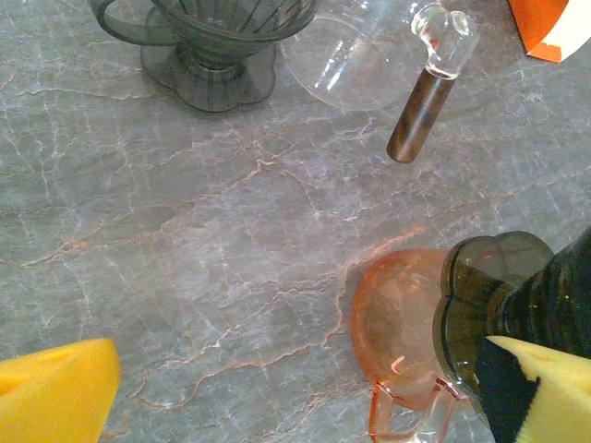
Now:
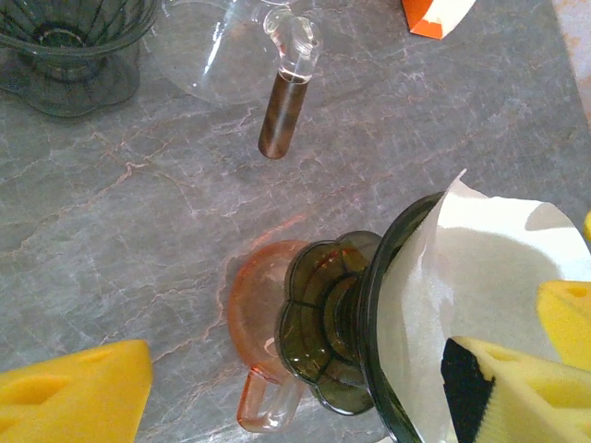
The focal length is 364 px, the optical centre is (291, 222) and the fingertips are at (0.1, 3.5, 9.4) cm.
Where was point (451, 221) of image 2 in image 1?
out of view
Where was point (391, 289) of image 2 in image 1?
out of view
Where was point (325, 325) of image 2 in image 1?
[488, 329]
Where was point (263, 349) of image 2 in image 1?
[385, 364]
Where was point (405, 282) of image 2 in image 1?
out of view
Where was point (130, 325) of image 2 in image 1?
[252, 320]
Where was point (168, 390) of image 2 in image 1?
[285, 396]
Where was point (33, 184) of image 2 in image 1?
[176, 171]
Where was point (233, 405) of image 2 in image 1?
[349, 424]
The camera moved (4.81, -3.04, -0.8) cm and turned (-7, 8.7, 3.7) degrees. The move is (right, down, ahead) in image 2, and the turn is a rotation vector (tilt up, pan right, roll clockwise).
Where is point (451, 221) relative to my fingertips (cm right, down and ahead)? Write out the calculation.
Match in image 1: out of view, so can't triangulate
Estimated depth ≈ 11.4 cm
Right of the camera = (x − centre x) × depth ÷ focal length = (451 − 291) × 11.4 ÷ 364 = 5.0 cm
Down from the camera = (y − centre y) × depth ÷ focal length = (221 − 222) × 11.4 ÷ 364 = 0.0 cm
Offset = (right, down, depth) − fingertips = (5.0, 0.0, 11.4) − (0.1, 3.5, 9.4) = (4.9, -3.5, 2.0) cm
If I closed now, would that point be between the fingertips? no
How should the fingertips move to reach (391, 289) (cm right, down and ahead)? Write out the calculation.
Match in image 1: out of view, so can't triangulate
Estimated depth ≈ 11.1 cm
Right of the camera = (x − centre x) × depth ÷ focal length = (391 − 291) × 11.1 ÷ 364 = 3.0 cm
Down from the camera = (y − centre y) × depth ÷ focal length = (289 − 222) × 11.1 ÷ 364 = 2.0 cm
Offset = (right, down, depth) − fingertips = (3.0, 2.0, 11.1) − (0.1, 3.5, 9.4) = (2.9, -1.5, 1.7) cm
If I closed now, would that point be between the fingertips? no
